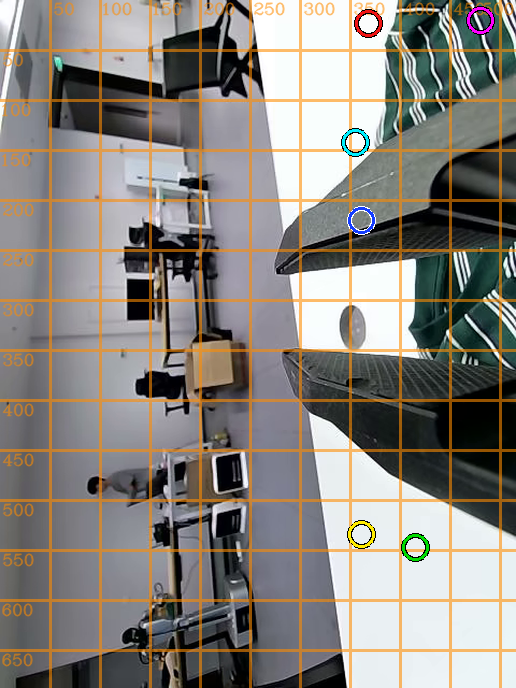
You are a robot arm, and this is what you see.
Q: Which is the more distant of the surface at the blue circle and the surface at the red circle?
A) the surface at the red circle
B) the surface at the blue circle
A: A
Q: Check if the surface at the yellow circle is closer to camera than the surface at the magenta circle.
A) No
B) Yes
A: A
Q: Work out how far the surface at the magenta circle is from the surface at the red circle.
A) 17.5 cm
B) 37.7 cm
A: A
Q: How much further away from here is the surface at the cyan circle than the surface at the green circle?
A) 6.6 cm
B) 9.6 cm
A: A
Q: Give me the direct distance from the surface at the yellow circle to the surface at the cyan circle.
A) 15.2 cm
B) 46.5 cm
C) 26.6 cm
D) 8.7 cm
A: B
